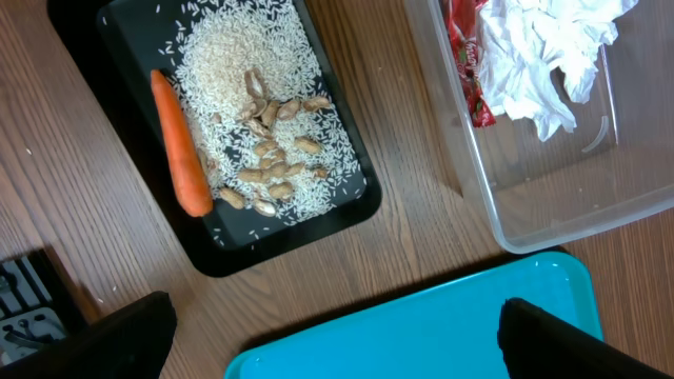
What is the distance that the fingertips are from the carrot at column 191, row 184? -> approx 10.0 inches
How far should the hand move laterally to line up with the red wrapper at column 459, row 36? -> Estimate: 3.8 inches right.
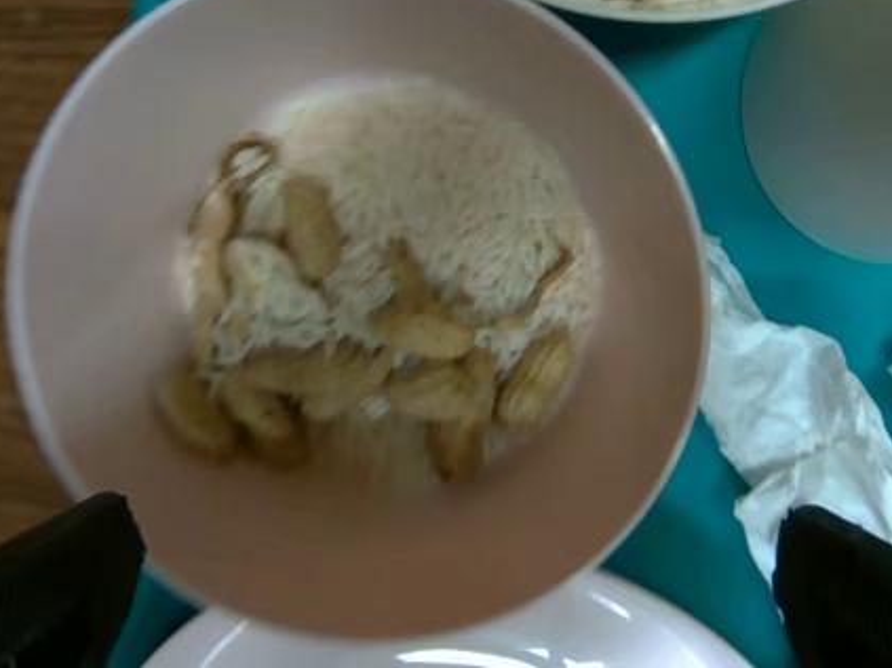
What is the distance that the fingertips are from the teal tray at column 867, row 302? -> approx 4.6 inches
